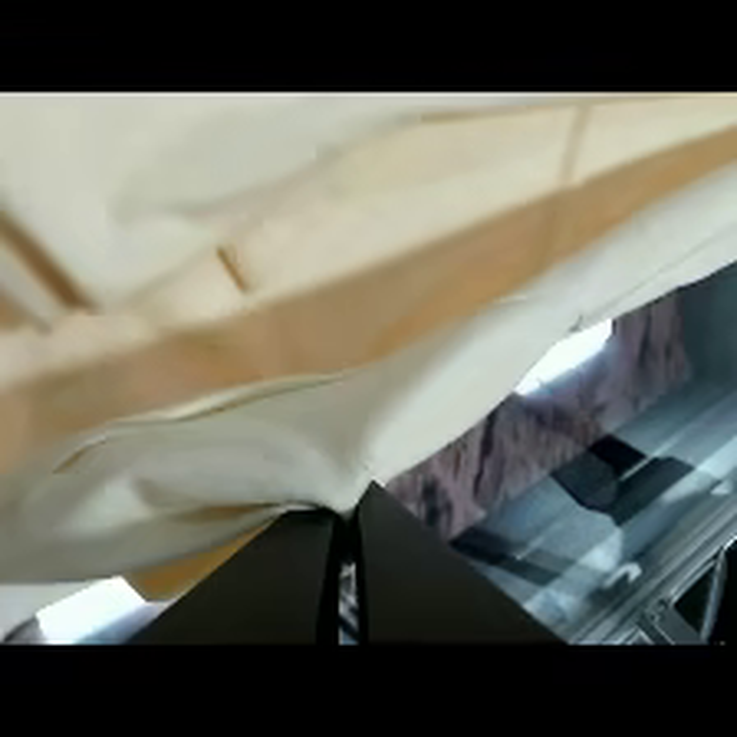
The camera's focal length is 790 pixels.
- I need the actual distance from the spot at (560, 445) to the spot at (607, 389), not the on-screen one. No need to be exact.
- approx. 54 mm
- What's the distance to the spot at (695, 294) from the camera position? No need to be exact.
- approx. 589 mm
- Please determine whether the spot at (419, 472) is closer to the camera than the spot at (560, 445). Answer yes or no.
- yes
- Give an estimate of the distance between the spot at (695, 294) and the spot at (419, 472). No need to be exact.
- approx. 282 mm
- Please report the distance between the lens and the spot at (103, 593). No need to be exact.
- approx. 342 mm
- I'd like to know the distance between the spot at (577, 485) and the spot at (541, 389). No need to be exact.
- approx. 109 mm
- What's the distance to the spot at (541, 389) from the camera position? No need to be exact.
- approx. 506 mm
